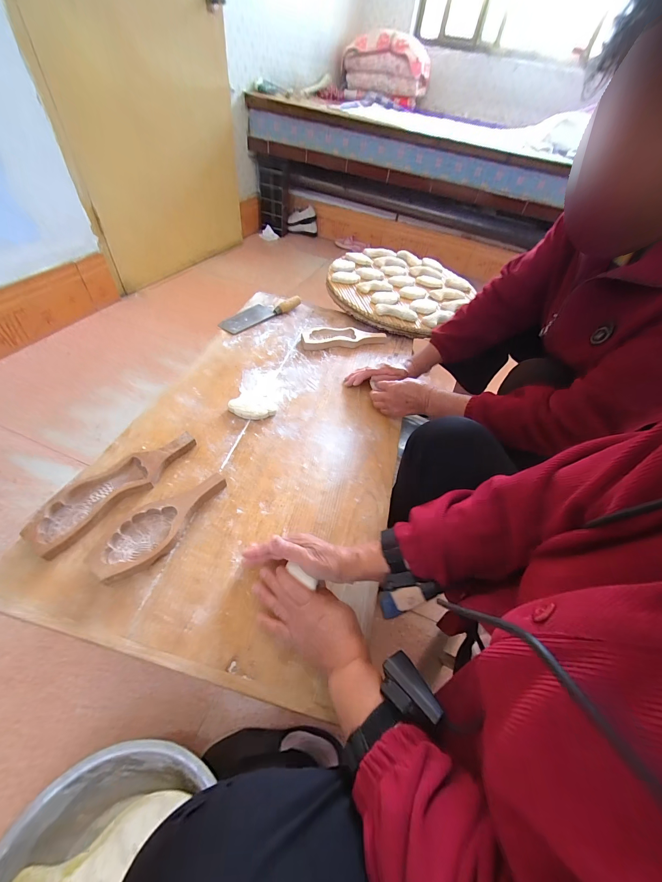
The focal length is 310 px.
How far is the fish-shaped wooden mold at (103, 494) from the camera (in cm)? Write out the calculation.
Edge pixels: (31, 545), (187, 433)
Physical size ≈ 32.2 cm
Size in pixels = √((187 - 31)² + (545 - 433)²) = 192 px
Depth = focal length × physical size / size in pixels = 310 × 32.2 / 192 = 52.0 cm
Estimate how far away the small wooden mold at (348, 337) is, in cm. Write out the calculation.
Edge pixels: (300, 339), (386, 335)
Physical size ≈ 24.5 cm
Size in pixels = √((386 - 300)² + (339 - 335)²) = 86 px
Depth = focal length × physical size / size in pixels = 310 × 24.5 / 86 = 88.3 cm
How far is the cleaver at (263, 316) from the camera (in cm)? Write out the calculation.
Edge pixels: (221, 330), (299, 297)
Physical size ≈ 25.2 cm
Size in pixels = √((299 - 221)² + (330 - 297)²) = 85 px
Depth = focal length × physical size / size in pixels = 310 × 25.2 / 85 = 91.9 cm
